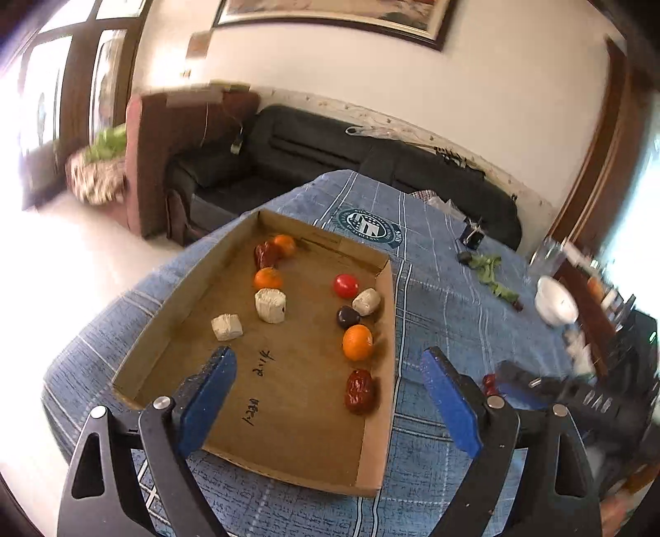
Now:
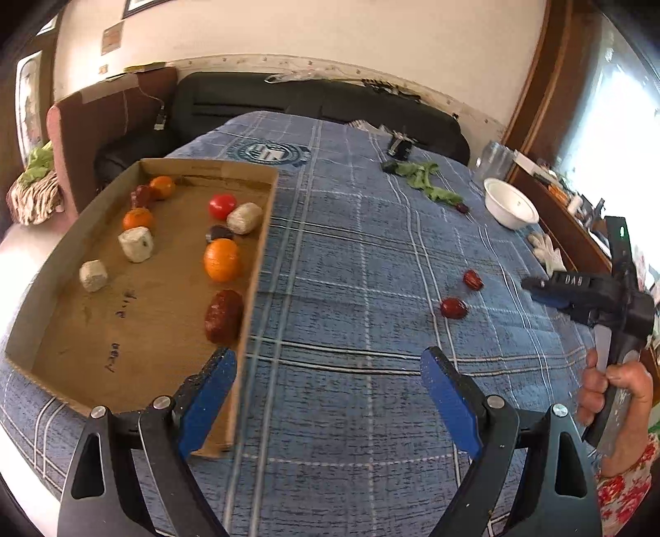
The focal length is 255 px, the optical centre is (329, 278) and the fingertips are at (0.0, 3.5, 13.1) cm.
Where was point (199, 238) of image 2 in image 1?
[326, 311]
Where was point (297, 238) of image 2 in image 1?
[401, 325]
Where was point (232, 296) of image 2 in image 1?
[369, 377]
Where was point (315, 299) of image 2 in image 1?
[417, 382]
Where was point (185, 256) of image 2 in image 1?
[315, 326]
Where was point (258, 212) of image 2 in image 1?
[378, 300]
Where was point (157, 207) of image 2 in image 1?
[279, 265]
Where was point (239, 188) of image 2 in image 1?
[349, 263]
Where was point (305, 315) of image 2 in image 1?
[410, 394]
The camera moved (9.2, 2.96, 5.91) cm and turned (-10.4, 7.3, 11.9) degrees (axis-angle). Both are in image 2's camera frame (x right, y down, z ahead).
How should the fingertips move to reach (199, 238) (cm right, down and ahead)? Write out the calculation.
Match in image 1: (326, 311)
Lens distortion: too large to triangulate
Depth ≈ 22.8 cm
Right of the camera ≈ -12.9 cm
Down from the camera ≈ -4.0 cm
From the fingertips = (right, down, depth) - fingertips = (-12.9, -4.0, 22.8) - (0.0, 3.5, 13.1) = (-12.9, -7.5, 9.7) cm
Between the fingers? no
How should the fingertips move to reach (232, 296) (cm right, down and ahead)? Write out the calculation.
Match in image 1: (369, 377)
Lens distortion: too large to triangulate
Depth ≈ 17.5 cm
Right of the camera ≈ -7.0 cm
Down from the camera ≈ 1.3 cm
From the fingertips = (right, down, depth) - fingertips = (-7.0, 1.3, 17.5) - (0.0, 3.5, 13.1) = (-7.0, -2.2, 4.4) cm
Between the fingers? no
